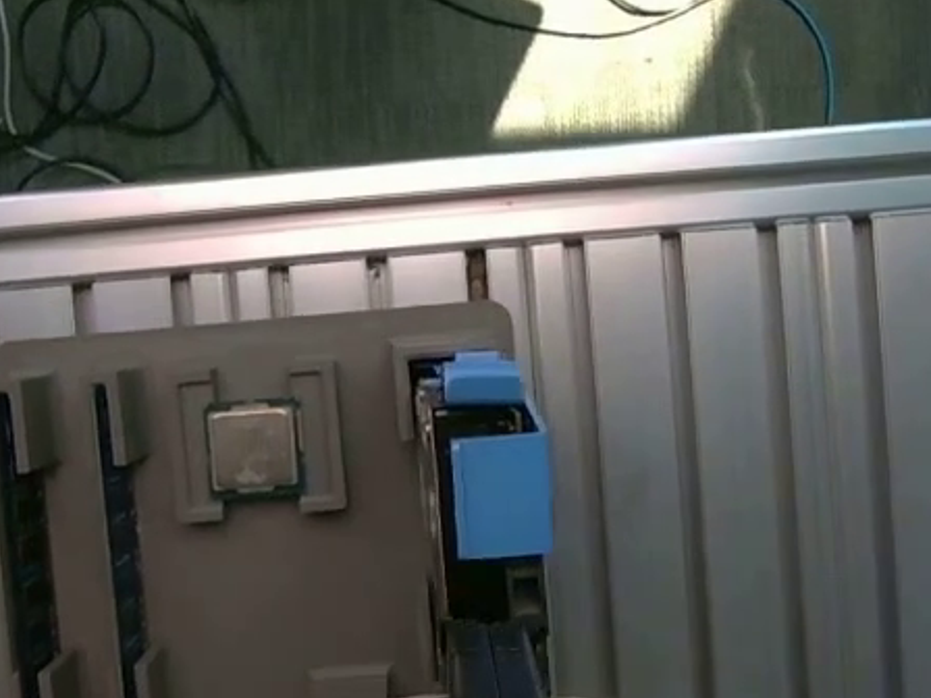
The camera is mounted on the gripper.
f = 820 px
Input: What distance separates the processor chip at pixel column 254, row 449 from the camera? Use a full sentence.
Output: The processor chip at pixel column 254, row 449 has a depth from the camera of 31 centimeters.
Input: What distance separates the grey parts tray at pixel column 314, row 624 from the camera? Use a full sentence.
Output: The grey parts tray at pixel column 314, row 624 has a depth from the camera of 33 centimeters.
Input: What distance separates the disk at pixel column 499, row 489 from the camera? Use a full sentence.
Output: The disk at pixel column 499, row 489 has a depth from the camera of 17 centimeters.
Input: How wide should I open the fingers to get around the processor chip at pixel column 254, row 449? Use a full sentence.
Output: The width of the processor chip at pixel column 254, row 449 is 3 centimeters.
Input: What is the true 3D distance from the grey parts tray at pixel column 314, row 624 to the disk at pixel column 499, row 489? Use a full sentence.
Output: The distance separating the grey parts tray at pixel column 314, row 624 and the disk at pixel column 499, row 489 is roughly 18 centimeters.
